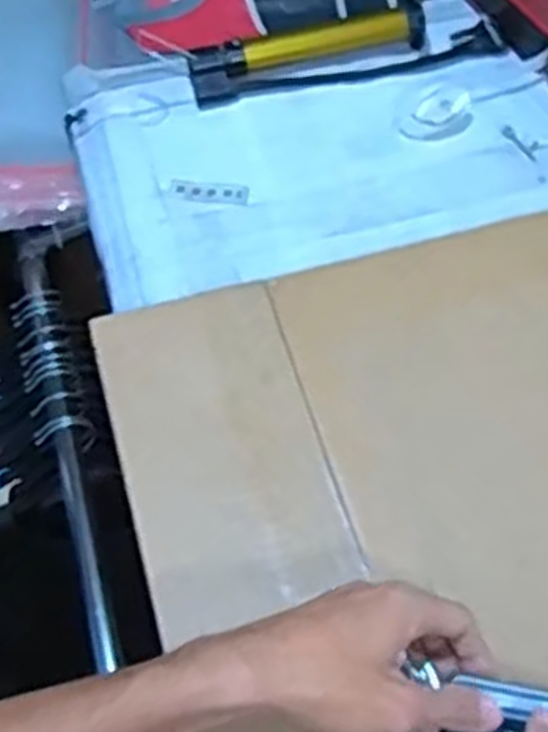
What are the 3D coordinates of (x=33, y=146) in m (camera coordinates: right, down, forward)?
(-0.224, -0.204, 0.910)

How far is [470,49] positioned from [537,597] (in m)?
0.450

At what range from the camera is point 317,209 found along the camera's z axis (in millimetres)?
763

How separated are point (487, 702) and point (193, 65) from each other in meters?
0.521

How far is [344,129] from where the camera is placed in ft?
2.603

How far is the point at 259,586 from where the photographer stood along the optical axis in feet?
1.961

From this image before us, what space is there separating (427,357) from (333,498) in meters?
0.144

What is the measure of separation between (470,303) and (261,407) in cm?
17.4

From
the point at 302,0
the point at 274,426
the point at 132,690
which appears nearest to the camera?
the point at 132,690

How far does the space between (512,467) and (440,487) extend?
0.187 ft

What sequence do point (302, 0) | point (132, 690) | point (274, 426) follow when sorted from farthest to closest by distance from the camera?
point (302, 0)
point (274, 426)
point (132, 690)

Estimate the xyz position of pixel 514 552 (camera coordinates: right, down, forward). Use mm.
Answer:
(144, 113, 636)

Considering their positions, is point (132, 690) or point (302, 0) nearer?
point (132, 690)

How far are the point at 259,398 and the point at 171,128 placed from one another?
0.257m

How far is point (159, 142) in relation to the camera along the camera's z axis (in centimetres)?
78.7

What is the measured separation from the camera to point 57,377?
0.826 metres

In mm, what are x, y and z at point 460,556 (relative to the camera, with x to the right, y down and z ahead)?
(110, 114, 622)

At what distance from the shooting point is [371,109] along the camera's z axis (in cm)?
80.0

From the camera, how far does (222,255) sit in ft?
2.439

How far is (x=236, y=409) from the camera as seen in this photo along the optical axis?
2.173 feet

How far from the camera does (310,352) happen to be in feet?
2.262

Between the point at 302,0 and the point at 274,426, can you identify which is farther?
the point at 302,0
